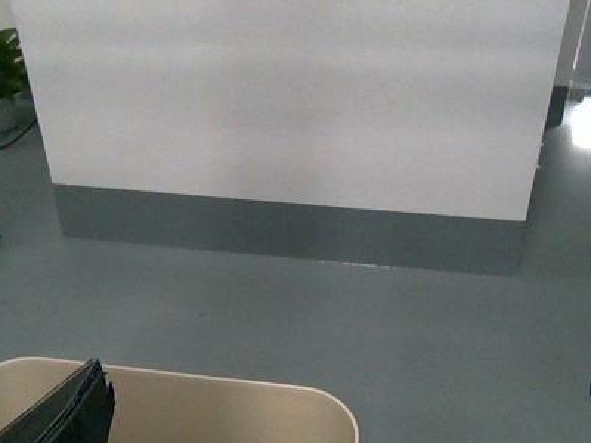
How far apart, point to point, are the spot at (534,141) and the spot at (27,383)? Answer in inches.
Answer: ~32 in
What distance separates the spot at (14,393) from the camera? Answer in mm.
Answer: ~542 mm
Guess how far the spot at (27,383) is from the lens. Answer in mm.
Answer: ~541 mm
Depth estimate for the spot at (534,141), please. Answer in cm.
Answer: ~95 cm
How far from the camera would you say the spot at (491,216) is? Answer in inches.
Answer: ~41 in
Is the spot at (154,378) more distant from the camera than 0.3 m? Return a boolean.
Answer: true
